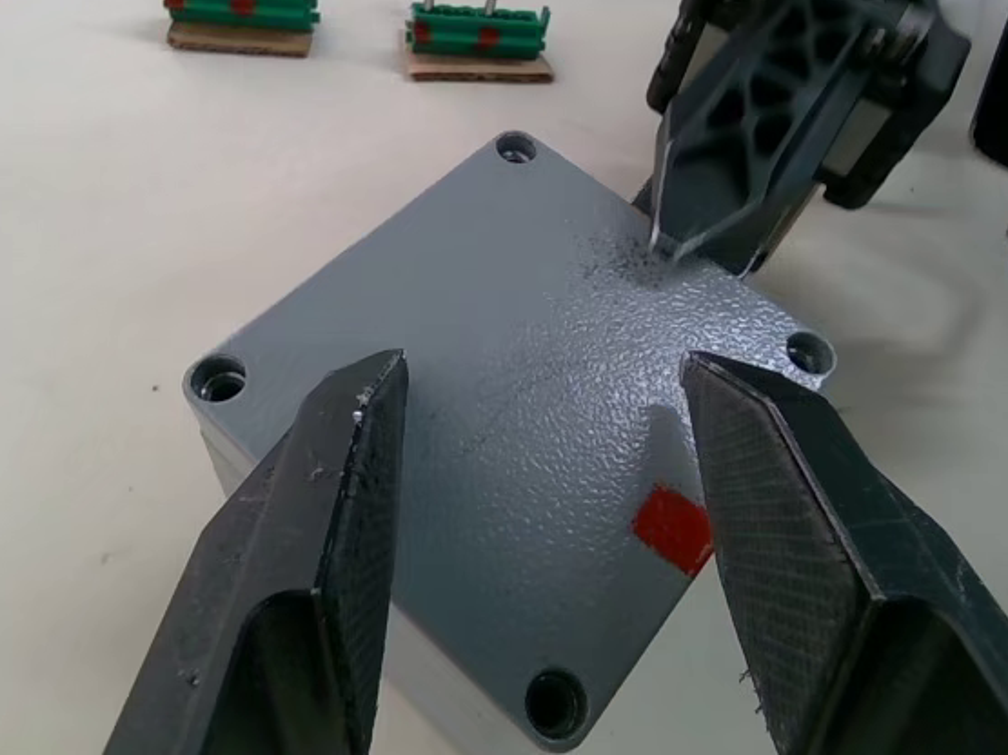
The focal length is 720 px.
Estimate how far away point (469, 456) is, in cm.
9.8
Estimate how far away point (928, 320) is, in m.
0.213
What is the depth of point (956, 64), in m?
0.135
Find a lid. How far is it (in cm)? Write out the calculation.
Pixel: (513, 429)
Opposite edges: (287, 295), (694, 578)
Size in pixels = √((694 − 287)² + (578 − 295)²) = 496 px
Actual size ≈ 7.0 cm
Depth = focal length × actual size / size in pixels = 720 × 7.0 / 496 = 10.2 cm
